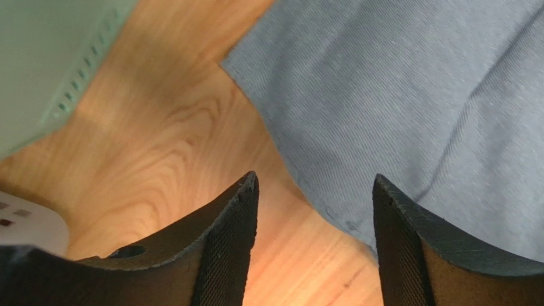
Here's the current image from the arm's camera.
front-most of point (501, 195), point (456, 67): point (456, 67)
viewer distance to point (94, 170): 21.2 cm
which nearer point (393, 229) vs point (317, 197): point (393, 229)
point (276, 111) camera depth: 19.3 cm
point (262, 125) depth value: 19.7 cm
true distance point (262, 125) to point (276, 111): 1.1 cm
